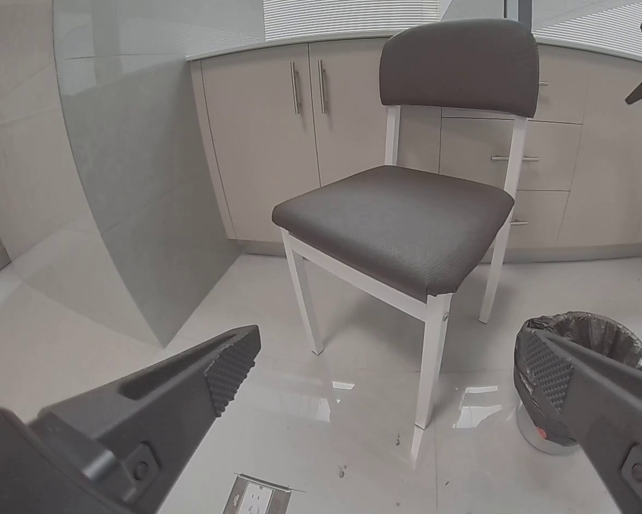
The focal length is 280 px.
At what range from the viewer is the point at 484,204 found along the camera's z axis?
45.6cm

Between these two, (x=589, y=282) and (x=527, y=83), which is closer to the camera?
(x=527, y=83)

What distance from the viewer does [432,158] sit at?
2.434ft

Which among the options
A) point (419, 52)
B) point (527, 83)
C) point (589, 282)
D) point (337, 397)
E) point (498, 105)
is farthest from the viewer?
point (589, 282)

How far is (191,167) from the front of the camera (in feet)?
2.900

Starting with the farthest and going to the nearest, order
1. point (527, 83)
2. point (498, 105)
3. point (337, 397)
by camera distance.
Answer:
point (337, 397), point (498, 105), point (527, 83)

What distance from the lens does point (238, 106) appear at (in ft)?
2.628

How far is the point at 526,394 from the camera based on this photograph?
0.388m

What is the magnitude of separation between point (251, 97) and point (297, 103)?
153 millimetres

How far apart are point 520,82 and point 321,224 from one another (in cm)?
46.8

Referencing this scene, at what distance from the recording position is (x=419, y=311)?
38.6cm

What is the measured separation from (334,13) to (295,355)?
1.343m

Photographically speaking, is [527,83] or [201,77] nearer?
[527,83]

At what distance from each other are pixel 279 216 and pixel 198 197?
55.1cm

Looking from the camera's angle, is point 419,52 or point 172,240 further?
point 172,240

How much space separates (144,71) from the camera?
612 millimetres

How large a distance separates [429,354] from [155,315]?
76.6 cm

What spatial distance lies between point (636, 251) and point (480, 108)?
3.540ft

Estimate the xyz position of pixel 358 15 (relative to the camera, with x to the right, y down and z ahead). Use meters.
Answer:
(0.114, -1.034, 0.932)

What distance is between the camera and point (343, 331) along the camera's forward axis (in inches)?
33.40

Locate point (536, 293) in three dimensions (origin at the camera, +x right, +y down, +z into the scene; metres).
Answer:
(0.715, 0.160, 0.792)

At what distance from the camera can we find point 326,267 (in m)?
0.503

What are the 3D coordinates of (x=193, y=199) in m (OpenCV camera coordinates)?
(-0.432, -0.177, 0.920)
